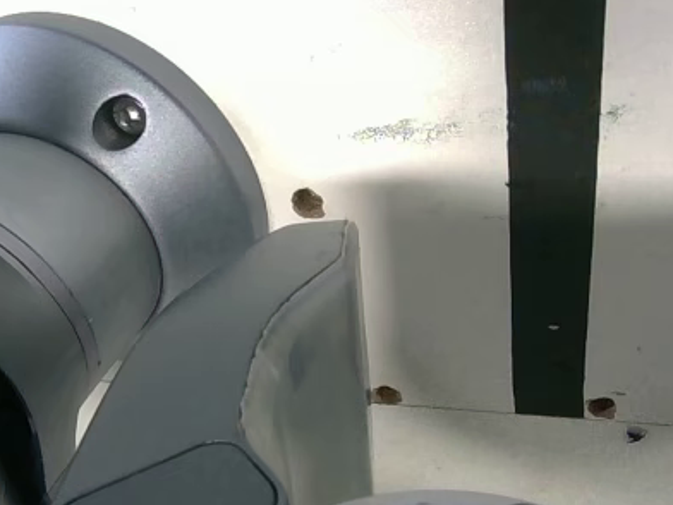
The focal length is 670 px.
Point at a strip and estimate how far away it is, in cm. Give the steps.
Position in the image: (553, 133)
Edge pixels: (507, 146), (598, 146)
Size in pixels = 598 − 507 = 91 px
True size ≈ 2.0 cm
Distance from the camera = focal length × true size / size in pixels = 670 × 2.0 / 91 = 14.7 cm
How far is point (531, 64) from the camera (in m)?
0.14
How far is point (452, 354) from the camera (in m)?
0.20
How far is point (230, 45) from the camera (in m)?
0.16
